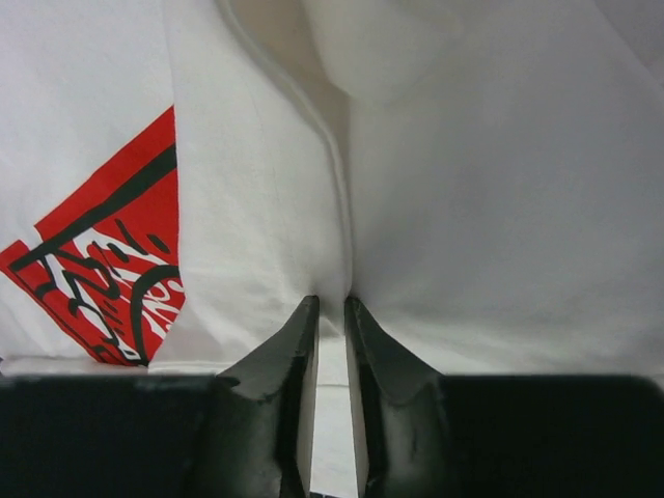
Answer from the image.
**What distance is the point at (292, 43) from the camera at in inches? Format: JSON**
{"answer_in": 3.9}

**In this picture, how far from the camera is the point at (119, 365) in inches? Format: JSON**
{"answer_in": 11.8}

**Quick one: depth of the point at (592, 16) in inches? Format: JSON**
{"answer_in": 2.9}

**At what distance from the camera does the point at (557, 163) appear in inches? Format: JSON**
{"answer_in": 3.6}

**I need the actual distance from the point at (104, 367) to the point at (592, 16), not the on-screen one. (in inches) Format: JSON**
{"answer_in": 13.8}

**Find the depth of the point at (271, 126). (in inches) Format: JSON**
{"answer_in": 4.5}

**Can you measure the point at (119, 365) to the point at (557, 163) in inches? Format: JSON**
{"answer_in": 12.4}

